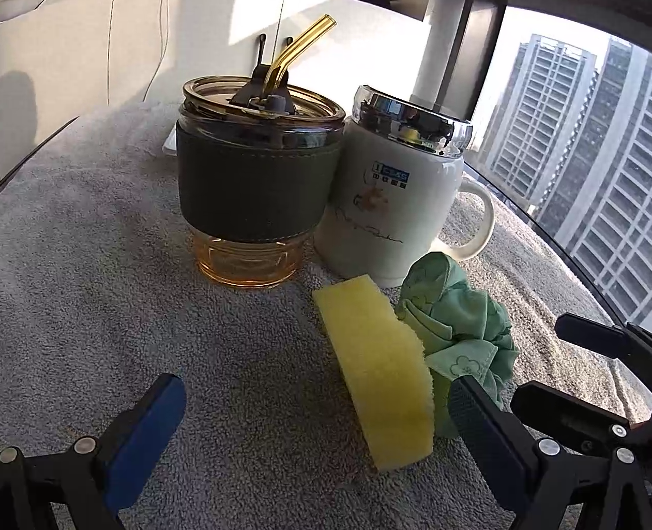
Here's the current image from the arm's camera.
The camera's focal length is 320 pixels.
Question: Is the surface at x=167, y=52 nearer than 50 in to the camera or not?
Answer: Yes

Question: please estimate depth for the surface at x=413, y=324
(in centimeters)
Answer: 13.7 cm

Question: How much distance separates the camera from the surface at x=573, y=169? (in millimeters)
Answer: 554 mm

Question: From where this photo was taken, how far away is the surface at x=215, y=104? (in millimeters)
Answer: 119 mm

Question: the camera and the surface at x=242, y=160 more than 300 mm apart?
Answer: No

